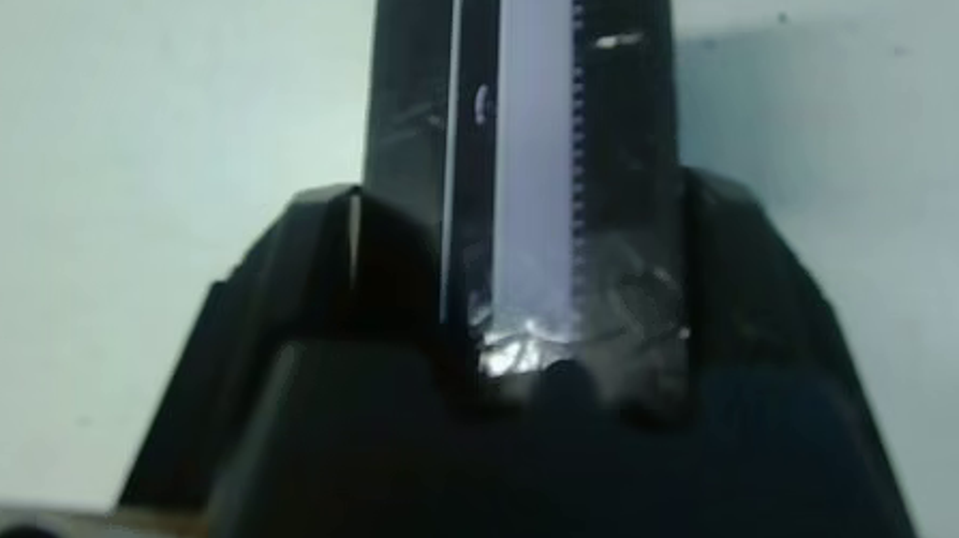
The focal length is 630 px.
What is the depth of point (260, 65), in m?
0.245
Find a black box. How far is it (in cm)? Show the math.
Location: (520, 136)
Endpoints: (370, 120), (672, 104)
Size in the image = √((672 - 370)² + (120 - 104)²) = 302 px
True size ≈ 4.9 cm
Depth = focal length × true size / size in the image = 630 × 4.9 / 302 = 10.2 cm
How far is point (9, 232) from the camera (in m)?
0.275
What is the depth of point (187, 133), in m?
0.252
